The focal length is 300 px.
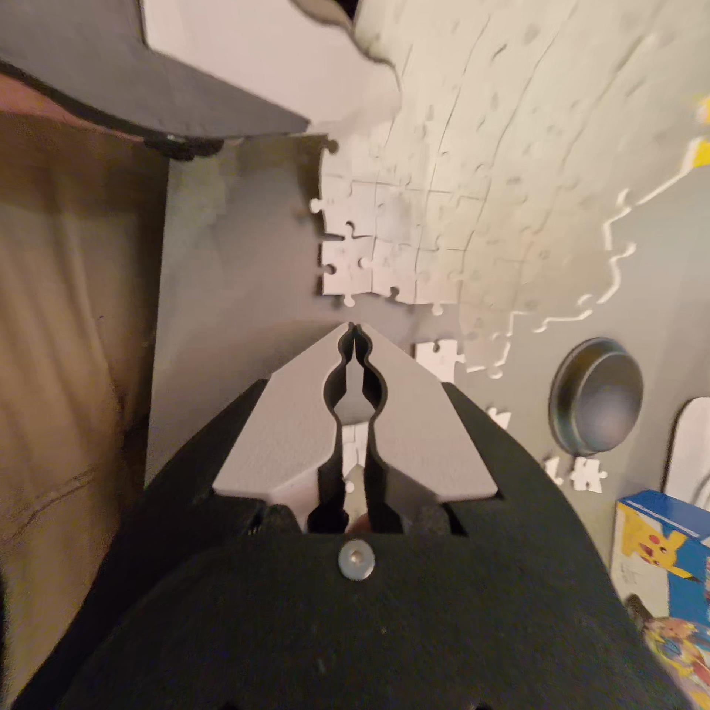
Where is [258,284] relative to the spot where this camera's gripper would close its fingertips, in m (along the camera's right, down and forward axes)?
(-0.045, -0.018, -0.016)

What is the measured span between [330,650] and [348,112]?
0.13m

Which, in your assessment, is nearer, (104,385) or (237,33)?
(237,33)

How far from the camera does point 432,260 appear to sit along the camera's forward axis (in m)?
0.16

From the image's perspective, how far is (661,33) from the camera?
0.258 feet

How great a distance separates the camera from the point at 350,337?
0.12m

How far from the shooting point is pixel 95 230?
127mm

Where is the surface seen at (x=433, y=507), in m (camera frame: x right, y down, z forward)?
(0.016, 0.031, 0.061)

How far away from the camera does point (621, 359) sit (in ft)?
0.69

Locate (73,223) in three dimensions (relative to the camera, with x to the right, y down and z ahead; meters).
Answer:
(-0.117, -0.055, 0.123)

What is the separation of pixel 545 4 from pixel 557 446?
230 mm

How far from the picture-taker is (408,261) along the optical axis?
0.16 metres

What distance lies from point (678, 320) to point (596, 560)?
0.30 metres

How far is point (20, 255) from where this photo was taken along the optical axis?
116 mm

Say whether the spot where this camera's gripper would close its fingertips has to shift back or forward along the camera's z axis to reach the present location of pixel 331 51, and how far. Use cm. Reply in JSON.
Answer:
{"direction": "back", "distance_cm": 7.1}

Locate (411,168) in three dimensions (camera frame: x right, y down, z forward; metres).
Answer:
(0.027, -0.088, 0.140)

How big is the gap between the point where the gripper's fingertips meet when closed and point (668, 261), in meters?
0.26

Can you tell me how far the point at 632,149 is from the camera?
9.5 cm

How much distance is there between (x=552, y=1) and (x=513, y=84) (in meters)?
0.02

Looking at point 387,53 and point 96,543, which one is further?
point 96,543

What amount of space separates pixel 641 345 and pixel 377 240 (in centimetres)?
23.5

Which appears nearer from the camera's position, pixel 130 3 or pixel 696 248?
pixel 130 3

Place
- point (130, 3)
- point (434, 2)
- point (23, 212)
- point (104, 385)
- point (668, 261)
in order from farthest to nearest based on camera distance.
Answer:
point (668, 261) → point (104, 385) → point (23, 212) → point (434, 2) → point (130, 3)

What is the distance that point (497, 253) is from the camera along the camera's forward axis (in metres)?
0.14

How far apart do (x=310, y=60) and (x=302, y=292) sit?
0.08 meters

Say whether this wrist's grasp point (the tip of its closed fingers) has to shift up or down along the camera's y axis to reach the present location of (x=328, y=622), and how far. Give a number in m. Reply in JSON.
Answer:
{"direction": "down", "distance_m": 0.053}

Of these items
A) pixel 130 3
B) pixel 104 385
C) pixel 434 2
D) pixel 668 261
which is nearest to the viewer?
pixel 130 3
